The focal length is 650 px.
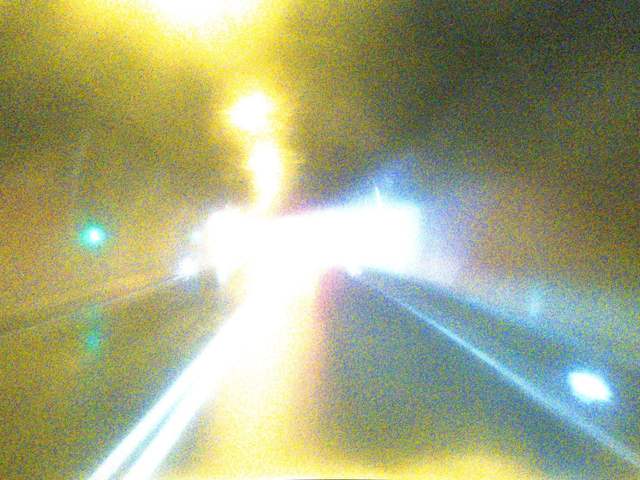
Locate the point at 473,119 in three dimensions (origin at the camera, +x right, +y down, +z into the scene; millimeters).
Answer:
(3391, -2545, 14206)

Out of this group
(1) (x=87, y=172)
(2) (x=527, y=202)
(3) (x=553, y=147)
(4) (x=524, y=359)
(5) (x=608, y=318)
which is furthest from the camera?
(1) (x=87, y=172)

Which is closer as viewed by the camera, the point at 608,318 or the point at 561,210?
the point at 608,318

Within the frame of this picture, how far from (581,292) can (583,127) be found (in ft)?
7.46

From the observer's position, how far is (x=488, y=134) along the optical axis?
44.1 ft

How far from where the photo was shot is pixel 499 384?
7.67 m

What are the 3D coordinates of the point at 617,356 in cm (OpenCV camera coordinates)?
(362, 135, 777)

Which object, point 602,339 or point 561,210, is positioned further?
point 561,210

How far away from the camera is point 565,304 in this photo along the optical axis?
9.78 metres

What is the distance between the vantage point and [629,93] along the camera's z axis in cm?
774

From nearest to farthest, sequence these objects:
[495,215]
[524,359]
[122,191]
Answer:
[524,359]
[495,215]
[122,191]

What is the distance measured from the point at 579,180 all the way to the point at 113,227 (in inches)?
621

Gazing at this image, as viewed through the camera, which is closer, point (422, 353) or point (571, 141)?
point (422, 353)

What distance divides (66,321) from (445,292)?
9638 mm

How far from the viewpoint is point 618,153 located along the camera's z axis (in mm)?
8334

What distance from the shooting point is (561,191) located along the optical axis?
10.2m

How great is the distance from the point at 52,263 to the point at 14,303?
3062 mm

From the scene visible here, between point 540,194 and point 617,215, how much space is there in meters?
2.78

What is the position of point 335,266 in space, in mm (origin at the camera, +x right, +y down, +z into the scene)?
(742, 1203, 31104)

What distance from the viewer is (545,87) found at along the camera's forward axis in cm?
1030

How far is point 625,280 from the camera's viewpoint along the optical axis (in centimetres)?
801

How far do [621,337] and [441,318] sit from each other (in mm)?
4547

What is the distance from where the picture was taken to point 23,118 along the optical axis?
1410 cm
